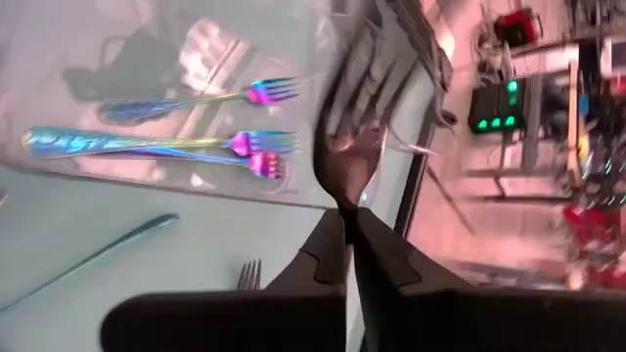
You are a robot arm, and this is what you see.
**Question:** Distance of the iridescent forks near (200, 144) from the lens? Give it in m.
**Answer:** 0.28

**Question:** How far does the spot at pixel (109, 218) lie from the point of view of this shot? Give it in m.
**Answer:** 0.23

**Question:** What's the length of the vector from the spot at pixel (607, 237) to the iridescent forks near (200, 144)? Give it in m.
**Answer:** 4.13

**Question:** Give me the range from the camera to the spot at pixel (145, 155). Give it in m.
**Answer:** 0.25

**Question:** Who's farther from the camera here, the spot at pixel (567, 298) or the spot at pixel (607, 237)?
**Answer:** spot at pixel (607, 237)

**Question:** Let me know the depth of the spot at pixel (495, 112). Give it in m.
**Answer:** 3.14

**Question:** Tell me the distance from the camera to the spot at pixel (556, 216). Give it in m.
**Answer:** 3.57

